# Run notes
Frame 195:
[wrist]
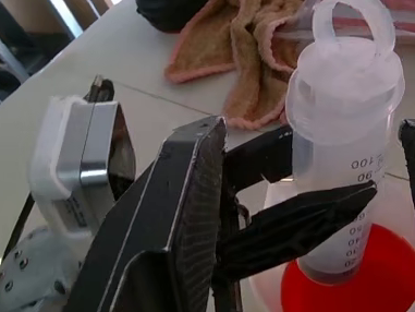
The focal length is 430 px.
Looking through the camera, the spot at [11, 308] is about 22 cm away.
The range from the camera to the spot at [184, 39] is 56 cm.
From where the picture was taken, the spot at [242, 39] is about 49 cm away.
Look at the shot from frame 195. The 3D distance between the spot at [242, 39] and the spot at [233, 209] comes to 33 cm.
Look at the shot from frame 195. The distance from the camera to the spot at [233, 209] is 20 cm.
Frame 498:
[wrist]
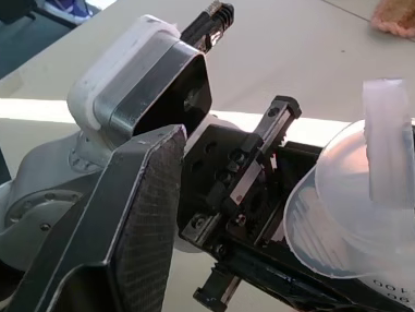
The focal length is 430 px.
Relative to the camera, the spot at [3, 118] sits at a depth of 57 cm.
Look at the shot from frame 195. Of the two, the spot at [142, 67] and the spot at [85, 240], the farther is the spot at [142, 67].
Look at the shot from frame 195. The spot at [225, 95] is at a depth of 48 cm.
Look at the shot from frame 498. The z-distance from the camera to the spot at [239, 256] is 17 cm.
